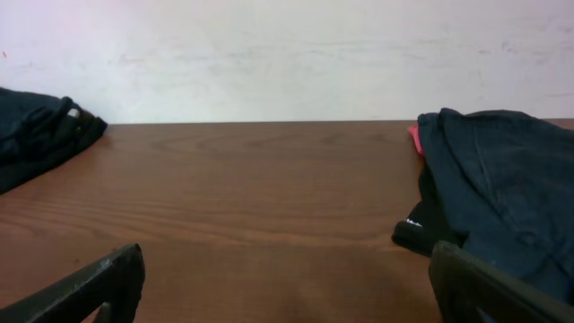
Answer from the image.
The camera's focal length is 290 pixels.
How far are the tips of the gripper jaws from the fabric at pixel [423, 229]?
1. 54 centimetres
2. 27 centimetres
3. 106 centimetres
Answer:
2. 27 centimetres
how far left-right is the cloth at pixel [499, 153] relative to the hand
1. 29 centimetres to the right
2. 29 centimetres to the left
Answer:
1. 29 centimetres to the right
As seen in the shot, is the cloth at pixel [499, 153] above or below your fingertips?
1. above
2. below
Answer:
1. above
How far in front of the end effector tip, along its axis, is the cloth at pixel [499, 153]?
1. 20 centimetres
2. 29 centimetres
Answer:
2. 29 centimetres
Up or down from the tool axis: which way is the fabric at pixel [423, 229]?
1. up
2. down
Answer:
2. down
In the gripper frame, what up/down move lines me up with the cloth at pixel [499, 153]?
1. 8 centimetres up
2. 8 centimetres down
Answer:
2. 8 centimetres down
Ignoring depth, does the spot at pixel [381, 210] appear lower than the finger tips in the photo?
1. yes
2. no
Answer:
2. no
